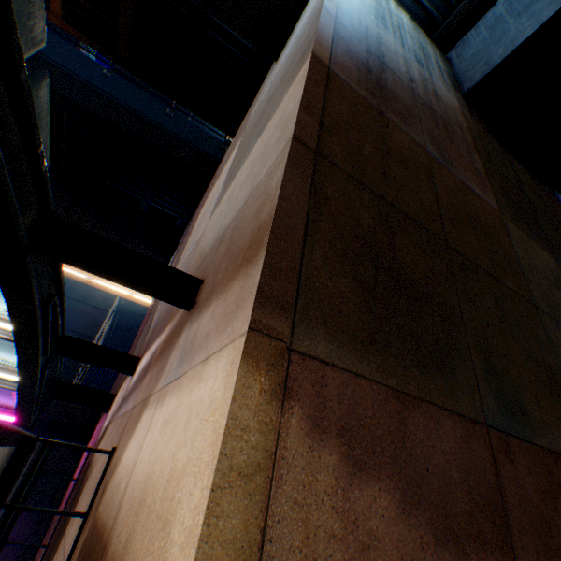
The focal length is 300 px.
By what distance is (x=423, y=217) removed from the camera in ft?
8.88

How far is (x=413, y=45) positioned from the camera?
5.98 meters

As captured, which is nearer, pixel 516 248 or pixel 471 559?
pixel 471 559

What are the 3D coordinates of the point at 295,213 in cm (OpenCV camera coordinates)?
(9, -39, 177)

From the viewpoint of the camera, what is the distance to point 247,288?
4.99 feet

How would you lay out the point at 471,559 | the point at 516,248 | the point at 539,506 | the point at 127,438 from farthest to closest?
1. the point at 516,248
2. the point at 127,438
3. the point at 539,506
4. the point at 471,559

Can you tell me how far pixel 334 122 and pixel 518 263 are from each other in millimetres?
2873

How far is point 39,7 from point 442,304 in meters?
12.2

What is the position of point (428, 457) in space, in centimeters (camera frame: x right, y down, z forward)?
(75, 89, 150)

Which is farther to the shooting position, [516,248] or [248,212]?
[516,248]

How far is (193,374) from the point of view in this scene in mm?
1745

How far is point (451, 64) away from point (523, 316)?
24.4 feet

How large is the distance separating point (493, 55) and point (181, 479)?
8.83m

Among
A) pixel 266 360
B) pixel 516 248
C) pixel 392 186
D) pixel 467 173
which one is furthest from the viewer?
pixel 467 173

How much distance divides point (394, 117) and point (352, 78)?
64cm

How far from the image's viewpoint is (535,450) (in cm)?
206

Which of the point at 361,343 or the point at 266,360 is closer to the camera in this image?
the point at 266,360

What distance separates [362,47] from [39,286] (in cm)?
488

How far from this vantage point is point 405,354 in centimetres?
175

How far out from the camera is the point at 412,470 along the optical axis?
4.64ft

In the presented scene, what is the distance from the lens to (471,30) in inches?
286

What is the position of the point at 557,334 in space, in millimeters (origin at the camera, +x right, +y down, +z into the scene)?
(3048, 592, 3290)

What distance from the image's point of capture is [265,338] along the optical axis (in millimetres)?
1295
